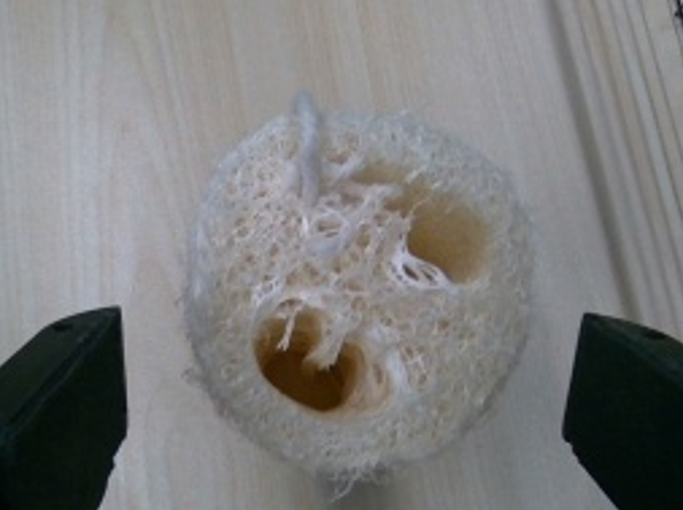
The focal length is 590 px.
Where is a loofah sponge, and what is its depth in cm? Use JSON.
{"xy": [357, 276], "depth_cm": 9.6}
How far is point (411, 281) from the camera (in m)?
0.097
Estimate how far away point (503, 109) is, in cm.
18.2
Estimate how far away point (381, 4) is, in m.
0.188
